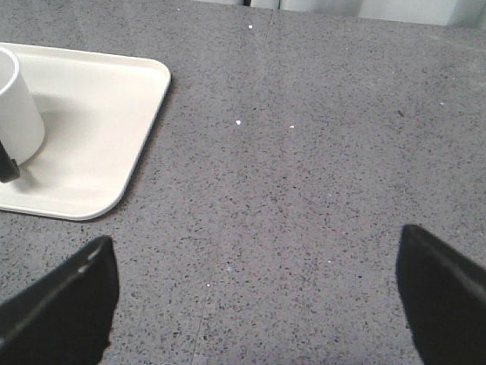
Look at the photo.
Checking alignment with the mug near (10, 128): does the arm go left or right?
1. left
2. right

1

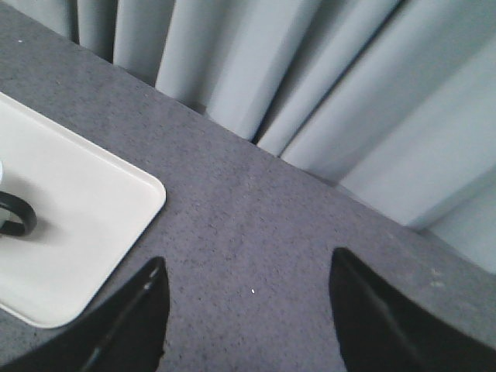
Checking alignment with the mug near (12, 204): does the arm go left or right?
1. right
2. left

2

